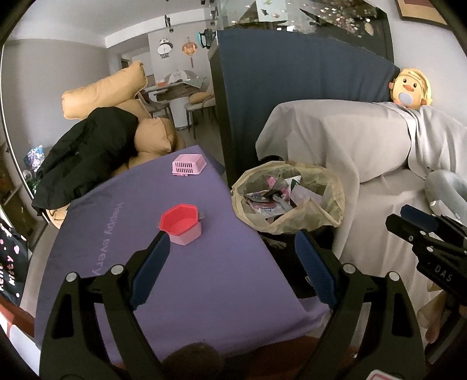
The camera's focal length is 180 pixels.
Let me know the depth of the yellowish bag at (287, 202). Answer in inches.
Looks like 13.2 inches.
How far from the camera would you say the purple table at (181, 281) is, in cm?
About 21.6 centimetres from the camera.
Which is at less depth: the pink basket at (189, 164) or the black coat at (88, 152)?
Closer: the pink basket
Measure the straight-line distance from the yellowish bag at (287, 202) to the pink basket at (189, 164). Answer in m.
That's roughly 0.251 metres.
